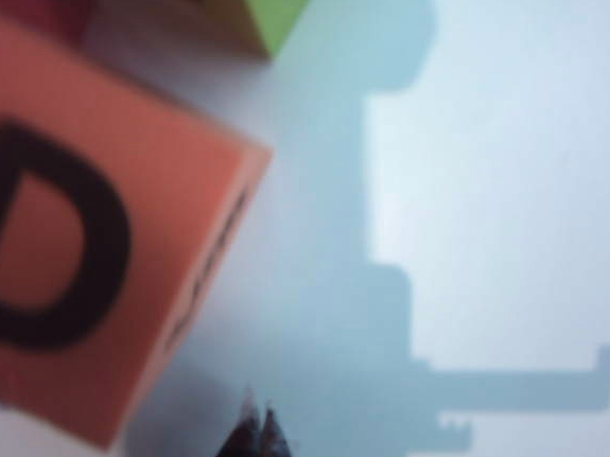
Distance of the spot at pixel 331,447 relative to the spot at pixel 448,426? Report lengths in inches.

1.3in.

Let me check the distance from the spot at pixel 557,443 to the spot at pixel 443,73. Report lengths in inches.

4.0in.

What's the straight distance from the spot at pixel 13,371 over to the spot at pixel 193,53? Report lengths in inches.

3.0in.

